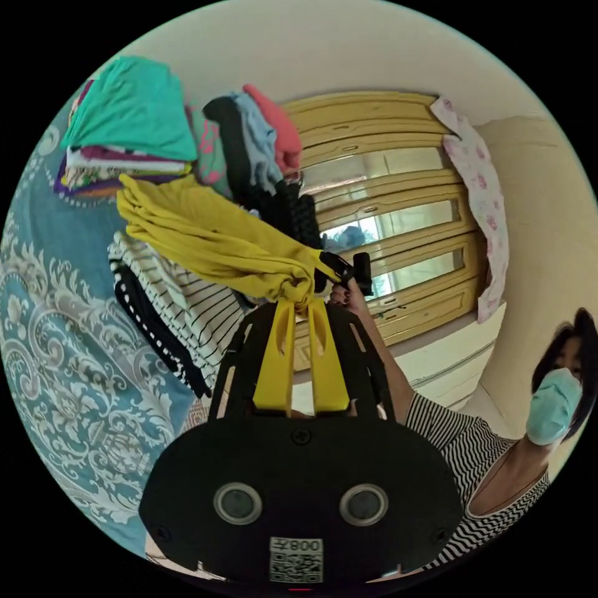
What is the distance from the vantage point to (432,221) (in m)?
1.376

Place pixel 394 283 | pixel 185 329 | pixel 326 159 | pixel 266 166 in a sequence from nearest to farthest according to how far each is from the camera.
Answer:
pixel 185 329
pixel 266 166
pixel 326 159
pixel 394 283

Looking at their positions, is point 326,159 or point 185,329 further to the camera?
point 326,159

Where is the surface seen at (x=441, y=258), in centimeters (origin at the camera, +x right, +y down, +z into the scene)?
(158.8, -50.5, 153.4)

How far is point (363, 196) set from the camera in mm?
1295

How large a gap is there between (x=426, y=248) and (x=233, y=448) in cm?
206.9

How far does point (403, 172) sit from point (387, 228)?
60.9 centimetres

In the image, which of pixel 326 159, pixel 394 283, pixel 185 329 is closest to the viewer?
pixel 185 329

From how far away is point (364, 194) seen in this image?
1.288 metres

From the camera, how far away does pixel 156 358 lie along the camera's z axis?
0.356 meters

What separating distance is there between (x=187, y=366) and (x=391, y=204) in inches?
71.47

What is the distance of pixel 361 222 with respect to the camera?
4.552 ft

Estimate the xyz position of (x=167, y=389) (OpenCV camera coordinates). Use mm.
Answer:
(-352, 225, 348)

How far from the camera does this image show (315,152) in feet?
3.579

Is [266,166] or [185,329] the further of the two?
[266,166]

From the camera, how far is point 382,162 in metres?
1.126

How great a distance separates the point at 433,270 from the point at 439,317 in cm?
60.6

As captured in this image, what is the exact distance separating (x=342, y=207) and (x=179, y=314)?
145.8 cm

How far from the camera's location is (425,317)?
171.8 centimetres

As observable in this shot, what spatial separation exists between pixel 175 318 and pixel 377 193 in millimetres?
1684

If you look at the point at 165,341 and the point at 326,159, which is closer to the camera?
the point at 165,341

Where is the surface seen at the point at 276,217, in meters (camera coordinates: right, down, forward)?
(-0.119, -0.436, 0.817)

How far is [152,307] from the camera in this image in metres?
0.340
